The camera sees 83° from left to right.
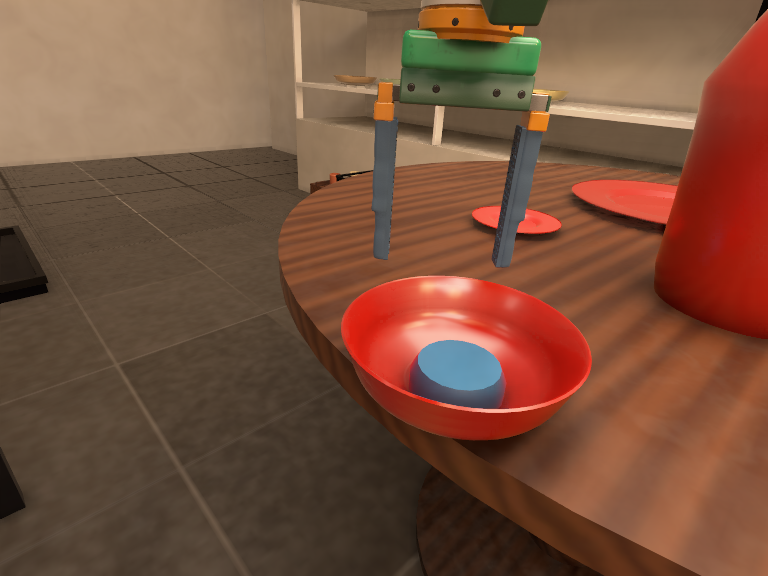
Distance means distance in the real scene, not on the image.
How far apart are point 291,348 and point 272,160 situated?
12.681ft

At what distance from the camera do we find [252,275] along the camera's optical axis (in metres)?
2.281

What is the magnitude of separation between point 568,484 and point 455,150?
251.9 centimetres

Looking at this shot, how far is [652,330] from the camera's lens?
1.390 feet

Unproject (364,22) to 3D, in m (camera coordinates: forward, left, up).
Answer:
(3.994, 0.180, 2.454)

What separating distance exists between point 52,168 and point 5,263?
2.609m

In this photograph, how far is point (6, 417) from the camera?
4.314ft

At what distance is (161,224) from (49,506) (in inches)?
86.21

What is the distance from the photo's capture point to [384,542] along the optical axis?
1026 mm

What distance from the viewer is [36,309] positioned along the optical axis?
1.873 meters

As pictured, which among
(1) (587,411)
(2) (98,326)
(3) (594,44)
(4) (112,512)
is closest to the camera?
(1) (587,411)

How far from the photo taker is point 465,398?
284 mm

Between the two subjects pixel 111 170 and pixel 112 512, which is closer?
pixel 112 512

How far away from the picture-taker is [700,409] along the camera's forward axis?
0.323 m

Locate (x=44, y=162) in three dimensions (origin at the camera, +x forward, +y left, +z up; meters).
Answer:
(4.313, 3.388, 1.252)

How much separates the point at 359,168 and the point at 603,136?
164.5 cm

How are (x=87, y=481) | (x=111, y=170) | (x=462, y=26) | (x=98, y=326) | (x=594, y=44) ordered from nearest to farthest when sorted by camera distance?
(x=462, y=26)
(x=87, y=481)
(x=98, y=326)
(x=594, y=44)
(x=111, y=170)

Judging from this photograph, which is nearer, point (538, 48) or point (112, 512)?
point (538, 48)

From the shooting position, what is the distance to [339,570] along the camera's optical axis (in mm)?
963

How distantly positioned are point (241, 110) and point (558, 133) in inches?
162.24

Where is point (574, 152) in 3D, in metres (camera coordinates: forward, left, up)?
(2.720, -1.199, 0.853)

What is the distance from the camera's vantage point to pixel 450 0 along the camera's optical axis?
237 millimetres

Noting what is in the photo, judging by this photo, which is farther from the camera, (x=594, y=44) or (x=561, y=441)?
(x=594, y=44)
